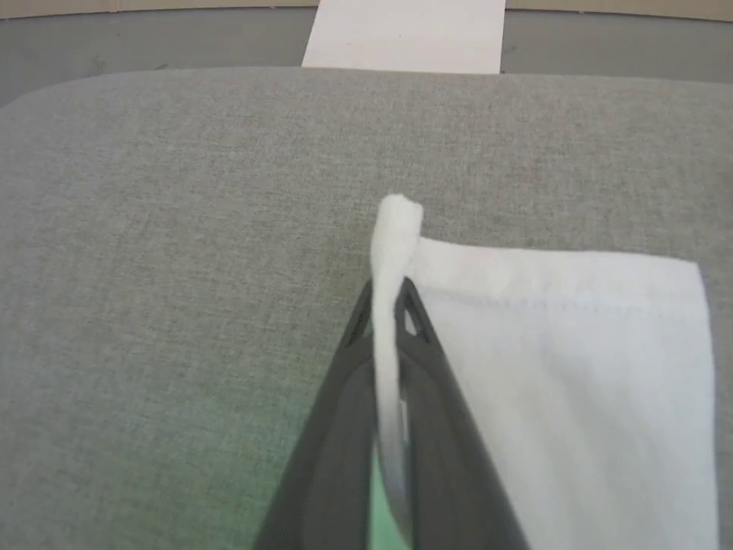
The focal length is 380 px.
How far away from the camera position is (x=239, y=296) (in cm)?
12.5

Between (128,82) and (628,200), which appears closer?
(628,200)

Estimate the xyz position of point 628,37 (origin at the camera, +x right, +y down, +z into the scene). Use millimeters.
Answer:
(400, -363, 537)

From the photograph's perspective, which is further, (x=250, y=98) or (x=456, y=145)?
(x=250, y=98)

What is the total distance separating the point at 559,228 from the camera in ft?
0.374

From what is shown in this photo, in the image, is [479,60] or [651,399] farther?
[479,60]

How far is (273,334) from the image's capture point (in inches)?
4.70

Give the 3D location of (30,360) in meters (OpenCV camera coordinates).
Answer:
(-0.121, 0.031, 0.134)

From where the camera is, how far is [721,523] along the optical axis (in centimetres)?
8.4

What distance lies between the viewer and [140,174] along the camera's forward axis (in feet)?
0.493

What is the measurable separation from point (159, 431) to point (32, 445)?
0.161 ft

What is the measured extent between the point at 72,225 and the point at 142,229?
3.5 cm

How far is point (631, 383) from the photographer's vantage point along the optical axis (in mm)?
96

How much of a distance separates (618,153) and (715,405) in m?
0.079

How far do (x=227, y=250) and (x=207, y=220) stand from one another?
0.016 m

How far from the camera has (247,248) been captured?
130mm

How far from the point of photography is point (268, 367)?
11.6 cm
